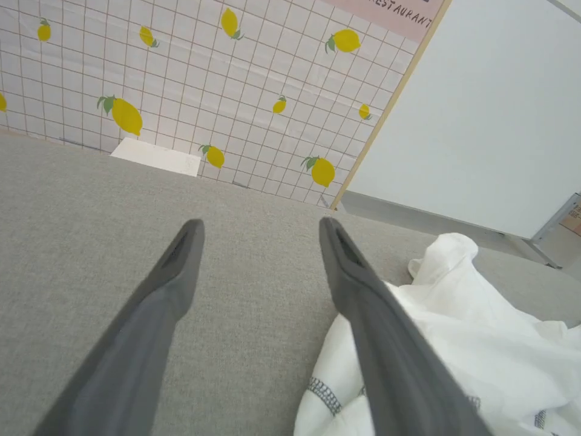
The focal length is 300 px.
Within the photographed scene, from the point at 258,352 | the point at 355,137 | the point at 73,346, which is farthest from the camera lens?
the point at 355,137

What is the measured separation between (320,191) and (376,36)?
44.8cm

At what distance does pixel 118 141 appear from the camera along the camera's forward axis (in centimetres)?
77.1

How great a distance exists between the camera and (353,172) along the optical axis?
3.113 ft

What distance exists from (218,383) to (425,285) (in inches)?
8.49

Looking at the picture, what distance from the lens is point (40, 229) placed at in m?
0.201

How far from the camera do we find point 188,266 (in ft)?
0.285

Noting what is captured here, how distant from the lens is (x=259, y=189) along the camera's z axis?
3.076 ft

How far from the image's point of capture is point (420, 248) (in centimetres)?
41.5

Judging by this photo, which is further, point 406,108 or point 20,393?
point 406,108

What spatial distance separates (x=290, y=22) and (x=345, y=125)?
1.002ft

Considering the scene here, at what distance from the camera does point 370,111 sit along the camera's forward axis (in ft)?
2.754

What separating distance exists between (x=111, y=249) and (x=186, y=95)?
0.637 m

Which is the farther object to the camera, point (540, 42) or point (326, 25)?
point (540, 42)

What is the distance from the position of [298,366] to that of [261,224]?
0.494 ft

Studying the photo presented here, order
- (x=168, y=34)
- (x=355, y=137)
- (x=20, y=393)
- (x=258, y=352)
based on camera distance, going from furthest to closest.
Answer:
1. (x=355, y=137)
2. (x=168, y=34)
3. (x=258, y=352)
4. (x=20, y=393)

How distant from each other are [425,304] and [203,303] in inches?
7.68

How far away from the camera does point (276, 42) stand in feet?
2.286

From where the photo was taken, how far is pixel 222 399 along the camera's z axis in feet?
0.539

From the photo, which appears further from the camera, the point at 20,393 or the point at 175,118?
the point at 175,118

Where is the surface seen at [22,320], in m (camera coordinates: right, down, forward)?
(-0.153, 0.060, 0.150)

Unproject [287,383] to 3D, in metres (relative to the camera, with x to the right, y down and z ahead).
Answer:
(-0.002, 0.102, 0.186)

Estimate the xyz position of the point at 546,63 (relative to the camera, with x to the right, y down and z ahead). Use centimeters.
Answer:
(85.4, -51.8, 103.6)
